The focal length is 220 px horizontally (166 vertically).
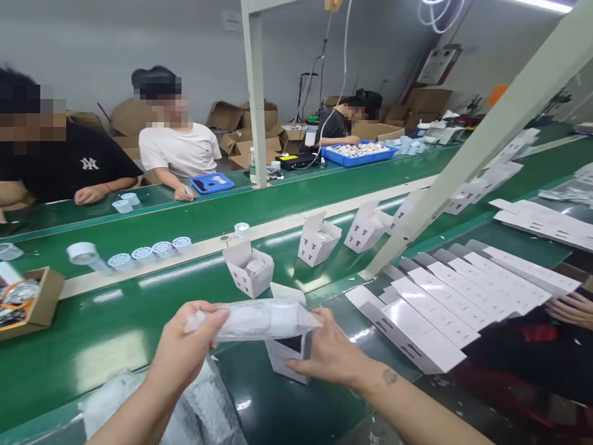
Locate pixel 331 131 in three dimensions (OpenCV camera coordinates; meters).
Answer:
(0.235, -0.837, 1.523)

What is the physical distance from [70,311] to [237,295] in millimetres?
475

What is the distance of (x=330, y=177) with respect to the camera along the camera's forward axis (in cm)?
148.2

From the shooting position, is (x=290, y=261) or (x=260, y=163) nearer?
(x=290, y=261)

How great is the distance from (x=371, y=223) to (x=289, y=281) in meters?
0.425

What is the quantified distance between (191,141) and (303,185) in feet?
2.589

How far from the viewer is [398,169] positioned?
1.608 m

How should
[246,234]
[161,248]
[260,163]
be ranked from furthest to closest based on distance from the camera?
[260,163] → [246,234] → [161,248]

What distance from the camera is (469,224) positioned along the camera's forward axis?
985 millimetres

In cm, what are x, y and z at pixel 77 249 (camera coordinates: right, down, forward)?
(-57.4, 9.3, 51.2)

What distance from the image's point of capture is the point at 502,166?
104.6 centimetres

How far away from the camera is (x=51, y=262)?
2.123ft

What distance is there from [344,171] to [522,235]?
92.3 centimetres

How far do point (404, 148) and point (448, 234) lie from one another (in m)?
1.083

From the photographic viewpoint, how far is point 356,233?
72.9 centimetres

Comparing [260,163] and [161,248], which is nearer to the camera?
[161,248]

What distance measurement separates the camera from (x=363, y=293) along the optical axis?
63.2 cm

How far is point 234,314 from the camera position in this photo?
30.8 centimetres

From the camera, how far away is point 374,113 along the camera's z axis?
1.550 metres

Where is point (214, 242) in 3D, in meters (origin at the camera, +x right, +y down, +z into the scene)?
(-0.294, 0.093, 0.745)

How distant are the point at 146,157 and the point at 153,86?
405 mm

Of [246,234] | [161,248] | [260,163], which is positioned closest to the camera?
[161,248]
